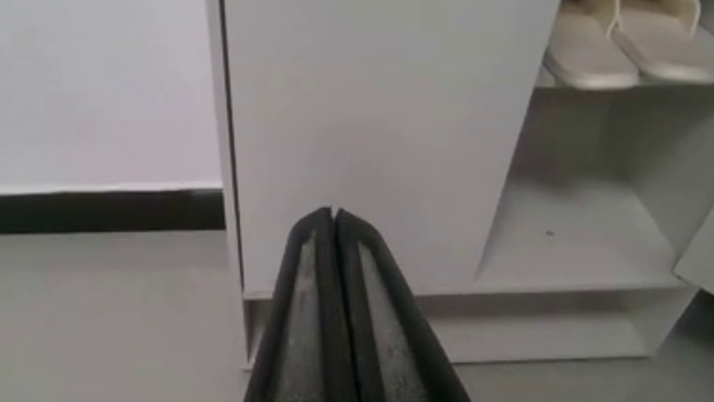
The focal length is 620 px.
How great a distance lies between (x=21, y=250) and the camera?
2.975 feet

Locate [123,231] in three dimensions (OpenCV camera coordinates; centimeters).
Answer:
(-37.7, 4.8, 95.4)

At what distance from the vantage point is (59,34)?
2.541ft

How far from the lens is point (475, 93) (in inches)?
22.59

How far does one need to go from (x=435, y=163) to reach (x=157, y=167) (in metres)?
0.482

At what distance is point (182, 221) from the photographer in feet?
3.161

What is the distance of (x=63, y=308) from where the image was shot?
835mm

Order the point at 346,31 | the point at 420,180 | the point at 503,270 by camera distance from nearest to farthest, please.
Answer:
1. the point at 346,31
2. the point at 420,180
3. the point at 503,270

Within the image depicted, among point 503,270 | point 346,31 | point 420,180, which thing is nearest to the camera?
point 346,31

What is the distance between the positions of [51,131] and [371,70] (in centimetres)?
54.6

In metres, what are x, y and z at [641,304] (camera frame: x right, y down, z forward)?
(0.376, 0.141, 0.862)

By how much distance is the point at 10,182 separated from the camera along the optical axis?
887 mm

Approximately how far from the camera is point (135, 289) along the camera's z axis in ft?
2.865

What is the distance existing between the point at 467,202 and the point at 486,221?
3.7cm

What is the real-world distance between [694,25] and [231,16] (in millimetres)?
513

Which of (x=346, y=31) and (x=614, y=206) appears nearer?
(x=346, y=31)

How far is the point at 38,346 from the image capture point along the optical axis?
786mm

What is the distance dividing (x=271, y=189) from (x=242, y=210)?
0.037 m

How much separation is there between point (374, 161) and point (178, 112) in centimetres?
38.6

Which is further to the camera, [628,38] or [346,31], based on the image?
[628,38]

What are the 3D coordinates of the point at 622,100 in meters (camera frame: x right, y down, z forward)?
(0.365, -0.137, 0.924)

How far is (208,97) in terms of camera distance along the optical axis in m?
0.849
